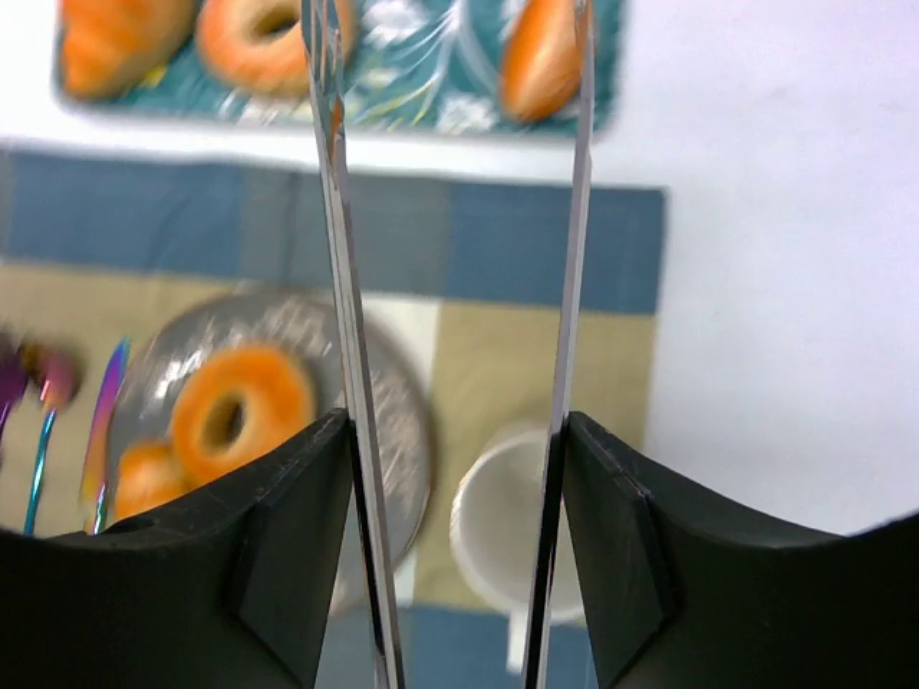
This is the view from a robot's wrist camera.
Q1. What lateral offset separates the plate at 297,323 from the gripper's fingertips? [millimeters] Roughly is fine.
A1. Left: 101 mm.

Q2. Estimate the left/right move needed to align the gripper with the mug. [millimeters] Roughly is fine.
A2. Right: 21 mm.

Q3. how far is the plate at 297,323 in front of gripper along the direction its pointing
[millimeters] Roughly is fine.
A3. 163 mm.

